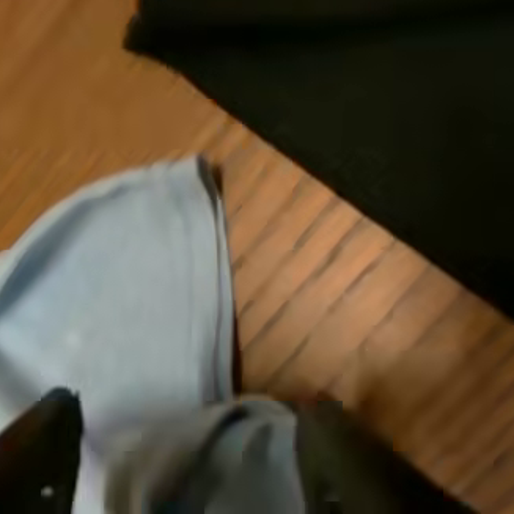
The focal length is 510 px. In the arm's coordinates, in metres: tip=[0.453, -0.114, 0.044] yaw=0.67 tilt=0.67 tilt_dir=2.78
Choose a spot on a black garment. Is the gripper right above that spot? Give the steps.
Black garment: at (462, 76)
Where the gripper would land: (260, 376)
Error right in the picture ≈ 0.056 m
Error up in the picture ≈ 0.080 m
Picture right, in the arm's axes = (cos(yaw), sin(yaw)) = (cos(0.67), sin(0.67)) = (0.784, 0.621)
Picture up, in the arm's axes = (-sin(yaw), cos(yaw)) = (-0.621, 0.784)
Move = error right × picture right + error up × picture up = 0.056 × (0.784, 0.621) + 0.080 × (-0.621, 0.784) = (-0.006, 0.097) m
Target = tip + move = (0.453, -0.114) + (-0.006, 0.097) = (0.447, -0.017) m
Length of the move = √((-0.006)² + 0.097²) = 0.097 m
Lined up (within 0.02 m)? 0.097 ≥ 0.02, so no
